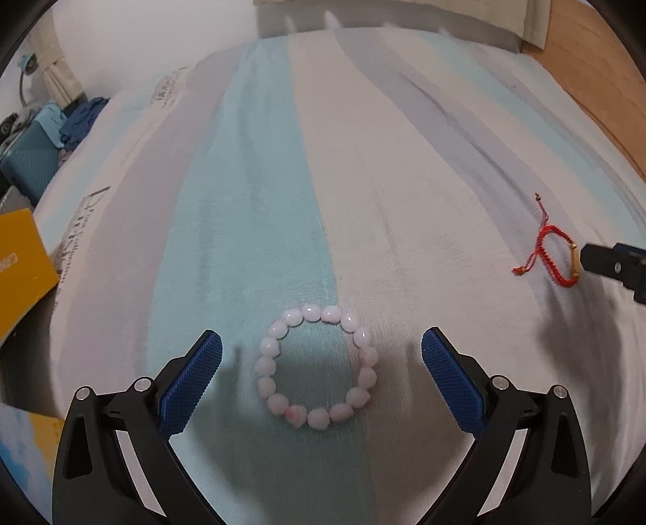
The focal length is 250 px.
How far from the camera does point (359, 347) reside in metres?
0.135

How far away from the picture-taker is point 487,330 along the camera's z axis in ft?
0.439

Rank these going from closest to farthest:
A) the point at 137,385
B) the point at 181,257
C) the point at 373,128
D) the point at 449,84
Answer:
the point at 137,385 < the point at 181,257 < the point at 373,128 < the point at 449,84

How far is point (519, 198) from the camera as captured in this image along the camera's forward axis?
0.637 ft

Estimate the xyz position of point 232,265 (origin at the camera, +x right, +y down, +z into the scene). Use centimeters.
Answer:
(-6.7, 0.2, 17.7)

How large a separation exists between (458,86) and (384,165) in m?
0.376

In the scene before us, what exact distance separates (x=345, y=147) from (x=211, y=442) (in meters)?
0.284

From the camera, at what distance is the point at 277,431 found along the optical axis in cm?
11.5

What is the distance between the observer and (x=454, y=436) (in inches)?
4.05

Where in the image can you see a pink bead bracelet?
(317, 368)

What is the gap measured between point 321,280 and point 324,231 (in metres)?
0.042

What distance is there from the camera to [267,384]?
0.124 metres

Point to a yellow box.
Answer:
(19,266)

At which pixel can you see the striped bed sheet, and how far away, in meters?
[282, 181], 0.225 meters

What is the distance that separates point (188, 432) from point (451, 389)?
153 mm

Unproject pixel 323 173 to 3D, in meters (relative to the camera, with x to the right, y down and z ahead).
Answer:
(0.000, -0.084, 0.226)

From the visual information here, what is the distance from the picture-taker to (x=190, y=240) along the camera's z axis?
19.5 cm

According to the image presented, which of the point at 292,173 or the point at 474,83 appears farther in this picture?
the point at 474,83

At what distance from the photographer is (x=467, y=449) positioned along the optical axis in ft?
0.319

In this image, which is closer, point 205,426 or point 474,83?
point 205,426
